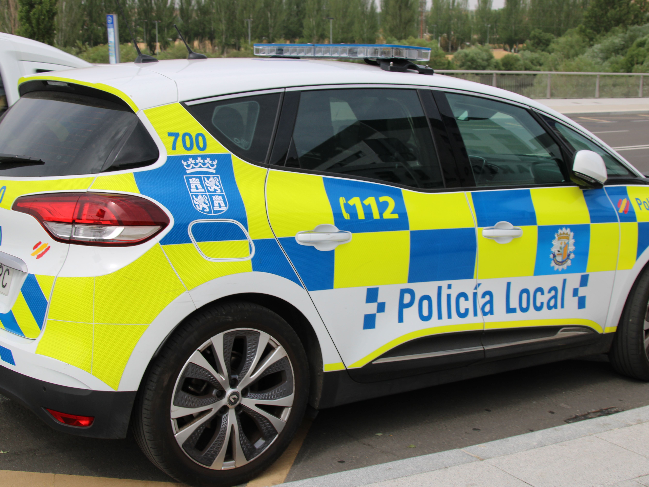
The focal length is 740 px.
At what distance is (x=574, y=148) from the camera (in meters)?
3.81

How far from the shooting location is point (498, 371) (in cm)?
356

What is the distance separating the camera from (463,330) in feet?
10.9

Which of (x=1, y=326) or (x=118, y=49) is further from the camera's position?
(x=118, y=49)

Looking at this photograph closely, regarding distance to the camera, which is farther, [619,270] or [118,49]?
[118,49]

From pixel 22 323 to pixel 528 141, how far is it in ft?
8.16

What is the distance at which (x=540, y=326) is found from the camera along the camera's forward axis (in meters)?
3.60

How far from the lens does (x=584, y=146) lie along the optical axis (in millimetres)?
3899

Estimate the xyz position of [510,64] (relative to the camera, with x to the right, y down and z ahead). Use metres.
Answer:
(13.14, -12.57, 51.91)

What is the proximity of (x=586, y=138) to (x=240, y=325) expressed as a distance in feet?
7.39

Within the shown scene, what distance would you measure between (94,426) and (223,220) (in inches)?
33.1

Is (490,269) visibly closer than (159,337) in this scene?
No

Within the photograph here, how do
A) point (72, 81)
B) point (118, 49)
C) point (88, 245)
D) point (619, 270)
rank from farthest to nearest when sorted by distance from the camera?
point (118, 49), point (619, 270), point (72, 81), point (88, 245)

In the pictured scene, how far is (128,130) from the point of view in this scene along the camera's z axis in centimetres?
266

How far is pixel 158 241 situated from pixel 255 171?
0.50 meters

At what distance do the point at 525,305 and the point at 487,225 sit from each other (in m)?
0.48

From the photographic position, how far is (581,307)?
373cm

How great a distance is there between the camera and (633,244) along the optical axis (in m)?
3.85

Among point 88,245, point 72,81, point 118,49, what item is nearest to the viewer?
point 88,245

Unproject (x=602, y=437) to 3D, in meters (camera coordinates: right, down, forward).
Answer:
(1.21, 0.84, 3.21)

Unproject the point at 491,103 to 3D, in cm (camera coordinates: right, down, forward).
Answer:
(81, -68, 358)

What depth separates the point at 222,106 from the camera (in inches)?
112

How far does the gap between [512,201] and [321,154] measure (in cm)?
101
